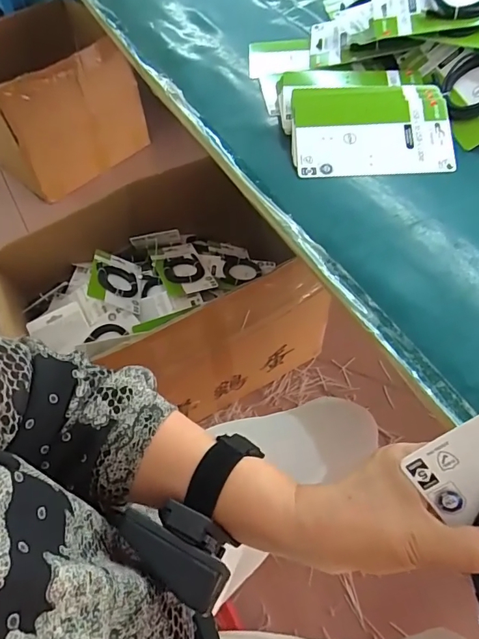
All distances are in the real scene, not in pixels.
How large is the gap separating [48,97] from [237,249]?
0.814m

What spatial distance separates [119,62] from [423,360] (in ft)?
4.846

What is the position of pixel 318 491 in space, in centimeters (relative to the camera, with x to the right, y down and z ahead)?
(4.6, 10.1, 26.3)

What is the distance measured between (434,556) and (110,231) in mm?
895

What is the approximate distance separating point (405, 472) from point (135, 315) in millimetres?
657

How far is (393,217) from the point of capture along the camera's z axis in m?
0.489

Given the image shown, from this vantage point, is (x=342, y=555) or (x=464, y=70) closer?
(x=342, y=555)

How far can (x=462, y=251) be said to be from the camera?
1.497 feet

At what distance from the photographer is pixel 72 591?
0.210 m

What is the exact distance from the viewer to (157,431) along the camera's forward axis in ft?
0.993

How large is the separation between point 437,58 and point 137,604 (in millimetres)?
692

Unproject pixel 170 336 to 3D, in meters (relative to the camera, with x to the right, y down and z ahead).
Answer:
(-0.116, 0.028, 0.760)

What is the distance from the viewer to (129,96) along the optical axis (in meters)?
1.563

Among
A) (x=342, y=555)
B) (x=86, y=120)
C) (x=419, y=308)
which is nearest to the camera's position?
(x=342, y=555)

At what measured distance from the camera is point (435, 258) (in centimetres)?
45.2

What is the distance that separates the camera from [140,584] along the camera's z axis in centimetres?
25.3

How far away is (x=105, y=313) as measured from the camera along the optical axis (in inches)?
32.86

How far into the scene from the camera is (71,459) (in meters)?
0.299

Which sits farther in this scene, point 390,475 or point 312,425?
point 312,425

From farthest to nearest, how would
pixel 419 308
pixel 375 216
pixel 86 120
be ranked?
1. pixel 86 120
2. pixel 375 216
3. pixel 419 308

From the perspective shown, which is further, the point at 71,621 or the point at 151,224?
the point at 151,224

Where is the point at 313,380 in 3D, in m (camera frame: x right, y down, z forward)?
(0.198, 0.163, 1.202)

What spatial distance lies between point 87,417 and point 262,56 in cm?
64.4
